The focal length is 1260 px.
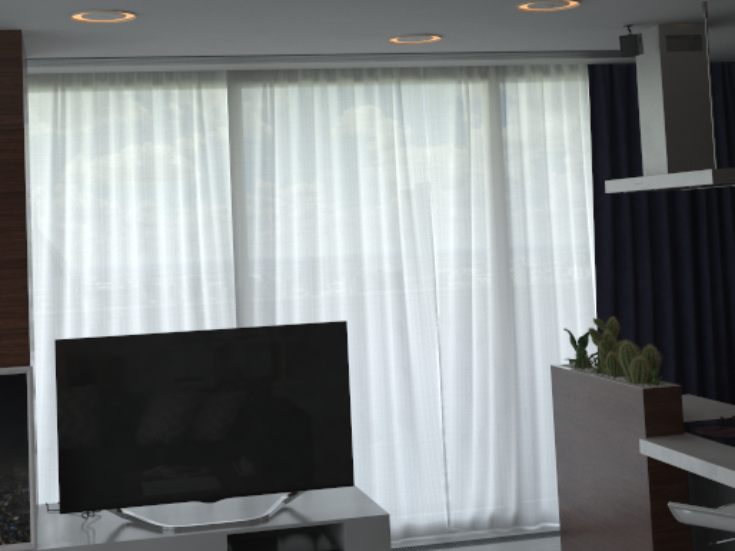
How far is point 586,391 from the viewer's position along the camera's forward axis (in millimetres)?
5969

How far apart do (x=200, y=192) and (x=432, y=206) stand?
50.3 inches

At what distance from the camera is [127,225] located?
21.8 feet

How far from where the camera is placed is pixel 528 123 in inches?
281

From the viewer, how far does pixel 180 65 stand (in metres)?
6.33

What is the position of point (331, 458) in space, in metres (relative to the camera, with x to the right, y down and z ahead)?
(-0.16, 0.77, 5.53)

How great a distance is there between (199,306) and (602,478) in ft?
7.34

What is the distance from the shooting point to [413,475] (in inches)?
275

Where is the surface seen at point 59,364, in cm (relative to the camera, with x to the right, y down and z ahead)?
(-126, 36, 525)

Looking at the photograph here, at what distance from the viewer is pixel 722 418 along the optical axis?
225 inches

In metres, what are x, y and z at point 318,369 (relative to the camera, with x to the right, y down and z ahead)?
(-0.21, 0.40, 5.50)

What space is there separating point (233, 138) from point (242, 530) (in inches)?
90.6

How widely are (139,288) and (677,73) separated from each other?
296 cm

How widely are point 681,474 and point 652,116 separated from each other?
1.60 m

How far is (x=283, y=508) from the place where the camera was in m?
5.58

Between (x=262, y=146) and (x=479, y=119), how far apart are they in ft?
4.06

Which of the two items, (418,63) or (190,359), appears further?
(418,63)

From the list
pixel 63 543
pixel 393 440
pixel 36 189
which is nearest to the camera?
pixel 63 543

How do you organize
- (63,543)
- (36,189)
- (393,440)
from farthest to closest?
1. (393,440)
2. (36,189)
3. (63,543)

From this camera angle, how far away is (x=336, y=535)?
5.51 metres

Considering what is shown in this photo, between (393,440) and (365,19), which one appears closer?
(365,19)

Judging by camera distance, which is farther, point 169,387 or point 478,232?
point 478,232

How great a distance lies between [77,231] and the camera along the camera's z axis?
656 centimetres
